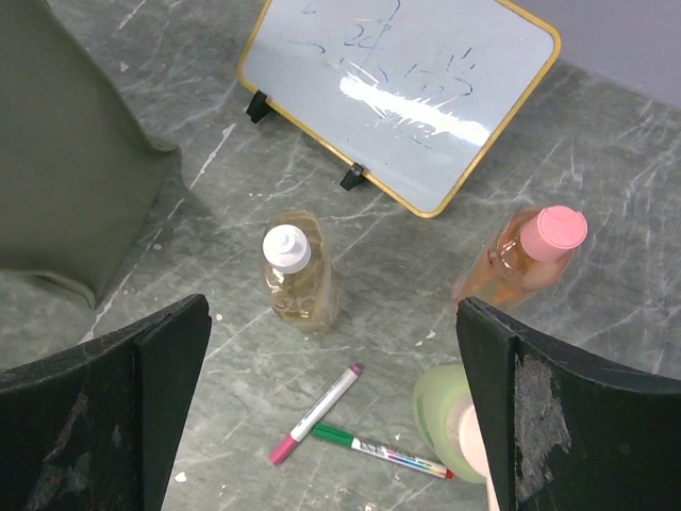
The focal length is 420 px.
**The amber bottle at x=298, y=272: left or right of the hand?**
left

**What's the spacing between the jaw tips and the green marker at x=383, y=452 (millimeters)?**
309

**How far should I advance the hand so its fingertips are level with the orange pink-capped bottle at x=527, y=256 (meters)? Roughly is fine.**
0.10

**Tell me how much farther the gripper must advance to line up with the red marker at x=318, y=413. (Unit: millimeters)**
58

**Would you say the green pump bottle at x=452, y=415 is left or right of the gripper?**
right

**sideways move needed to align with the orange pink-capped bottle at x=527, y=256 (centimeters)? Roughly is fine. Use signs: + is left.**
-12

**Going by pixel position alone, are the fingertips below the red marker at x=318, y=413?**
no

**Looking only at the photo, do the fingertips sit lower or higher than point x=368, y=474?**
higher

